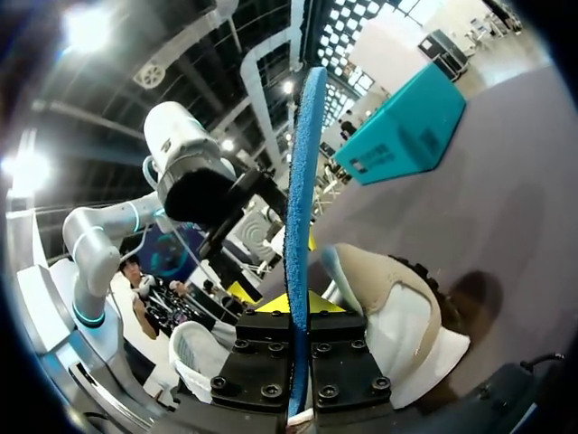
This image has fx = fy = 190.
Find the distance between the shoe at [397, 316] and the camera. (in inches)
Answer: 3.2 in.
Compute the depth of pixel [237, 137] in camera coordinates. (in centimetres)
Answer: 684.9 cm.
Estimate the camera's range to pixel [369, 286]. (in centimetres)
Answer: 9.3 cm.
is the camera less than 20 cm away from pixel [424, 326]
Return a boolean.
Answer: True
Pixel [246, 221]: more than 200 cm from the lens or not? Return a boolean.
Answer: True
